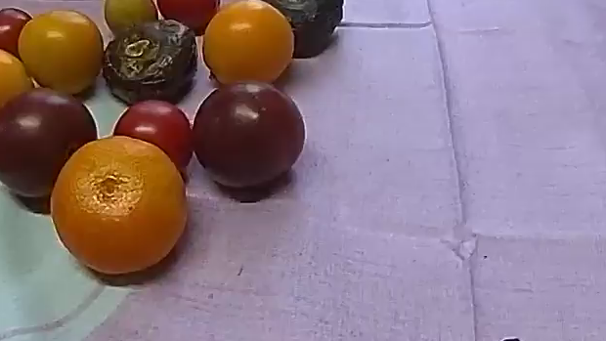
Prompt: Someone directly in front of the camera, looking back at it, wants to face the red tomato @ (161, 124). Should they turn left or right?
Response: right

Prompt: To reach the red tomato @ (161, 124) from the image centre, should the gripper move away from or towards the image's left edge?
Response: towards

